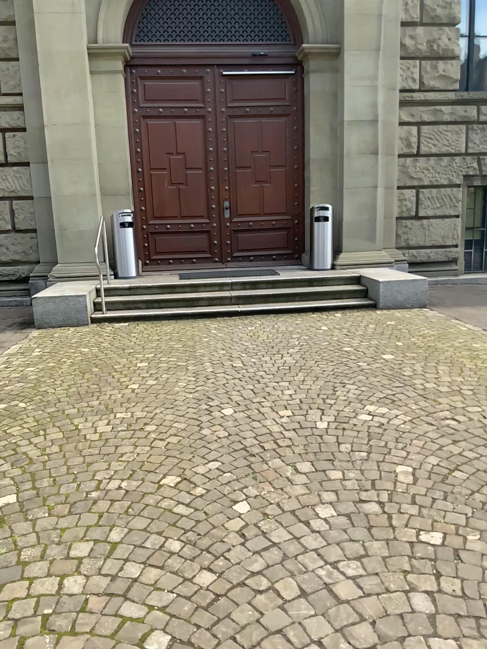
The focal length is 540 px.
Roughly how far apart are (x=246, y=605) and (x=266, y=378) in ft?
8.87

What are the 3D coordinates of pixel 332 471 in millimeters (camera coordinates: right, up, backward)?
(499, -858, -3002)

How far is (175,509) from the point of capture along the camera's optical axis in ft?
8.72

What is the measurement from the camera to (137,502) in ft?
8.97

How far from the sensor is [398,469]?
301 centimetres

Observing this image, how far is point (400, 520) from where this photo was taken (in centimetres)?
254

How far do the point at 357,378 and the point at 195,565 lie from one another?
2.67m

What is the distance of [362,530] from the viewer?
2.47 metres

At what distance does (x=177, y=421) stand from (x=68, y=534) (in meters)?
1.35

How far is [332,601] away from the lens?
2.04m

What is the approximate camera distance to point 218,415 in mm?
3832

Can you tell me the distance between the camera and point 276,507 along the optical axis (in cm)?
267

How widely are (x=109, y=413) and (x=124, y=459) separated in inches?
30.9

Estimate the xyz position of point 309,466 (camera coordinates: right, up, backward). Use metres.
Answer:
(0.38, -0.85, -3.06)

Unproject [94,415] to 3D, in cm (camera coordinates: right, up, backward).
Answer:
(-107, -71, -388)

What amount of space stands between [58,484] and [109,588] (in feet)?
3.12

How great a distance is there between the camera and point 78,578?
2.19 metres

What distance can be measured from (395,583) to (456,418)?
6.16 feet
